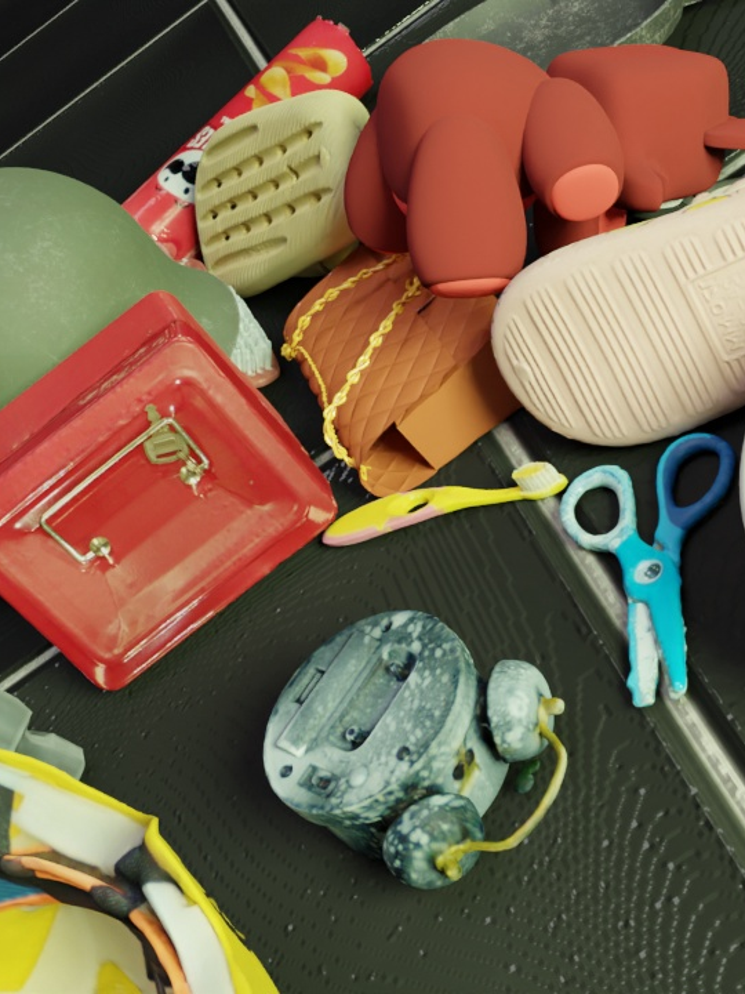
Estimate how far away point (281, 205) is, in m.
0.758
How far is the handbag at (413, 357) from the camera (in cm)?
67.4
